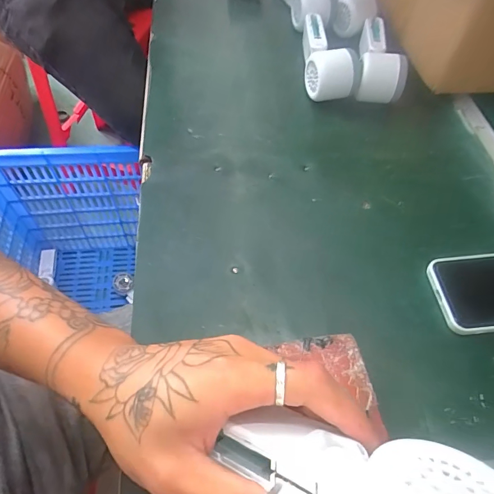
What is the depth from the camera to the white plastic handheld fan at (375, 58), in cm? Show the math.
Opposite edges: (381, 18), (374, 103)
Actual size across the line of sight ≈ 11.8 cm
Size in the image = √((381 − 374)² + (103 − 18)²) = 85 px
Focal length ≈ 380 px
Depth = focal length × actual size ÷ size in the image = 380 × 11.8 ÷ 85 = 52.8 cm
